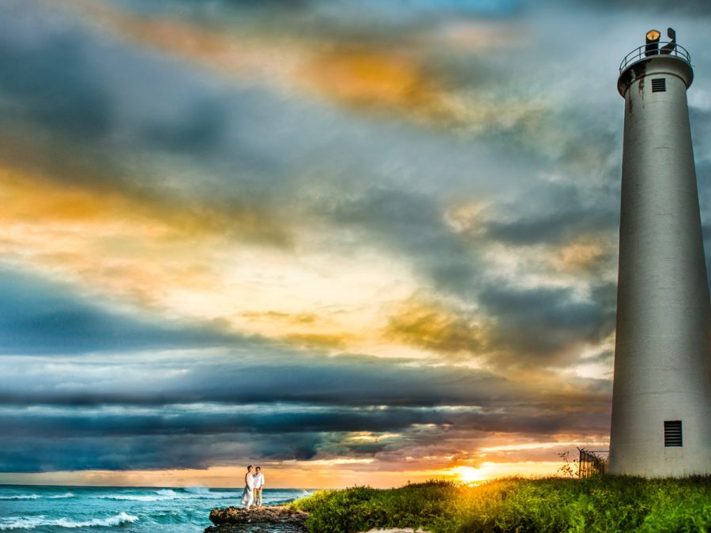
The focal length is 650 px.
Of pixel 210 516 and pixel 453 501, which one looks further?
pixel 210 516

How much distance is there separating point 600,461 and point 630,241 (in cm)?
867

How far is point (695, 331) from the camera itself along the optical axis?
20154 millimetres

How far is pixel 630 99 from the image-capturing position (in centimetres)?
2275

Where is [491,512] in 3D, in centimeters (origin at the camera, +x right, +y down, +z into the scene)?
(258, 464, 1217)

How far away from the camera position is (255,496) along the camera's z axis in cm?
2579

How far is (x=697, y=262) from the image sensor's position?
20.8m

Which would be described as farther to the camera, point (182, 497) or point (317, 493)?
point (182, 497)

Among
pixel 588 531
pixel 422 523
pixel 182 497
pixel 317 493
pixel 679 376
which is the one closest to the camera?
pixel 588 531

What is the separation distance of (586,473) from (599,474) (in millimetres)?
3101

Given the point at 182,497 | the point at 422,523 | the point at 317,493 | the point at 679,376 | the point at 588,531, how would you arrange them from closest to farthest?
the point at 588,531 < the point at 422,523 < the point at 679,376 < the point at 317,493 < the point at 182,497

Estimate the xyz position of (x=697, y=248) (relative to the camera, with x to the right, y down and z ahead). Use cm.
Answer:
(1127, -60, 2100)

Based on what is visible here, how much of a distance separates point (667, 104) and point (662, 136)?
4.08 ft

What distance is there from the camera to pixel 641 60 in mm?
22461

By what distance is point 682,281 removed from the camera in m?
20.4

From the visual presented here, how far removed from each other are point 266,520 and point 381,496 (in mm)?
4428

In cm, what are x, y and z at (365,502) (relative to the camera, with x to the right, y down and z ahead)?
(30, 688, 1891)

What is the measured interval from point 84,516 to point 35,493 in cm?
3461

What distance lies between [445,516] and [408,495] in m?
3.20

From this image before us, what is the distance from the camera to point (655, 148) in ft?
70.8

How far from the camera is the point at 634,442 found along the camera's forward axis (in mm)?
20079

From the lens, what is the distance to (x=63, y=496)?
69.3 meters

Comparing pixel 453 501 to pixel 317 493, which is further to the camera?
pixel 317 493
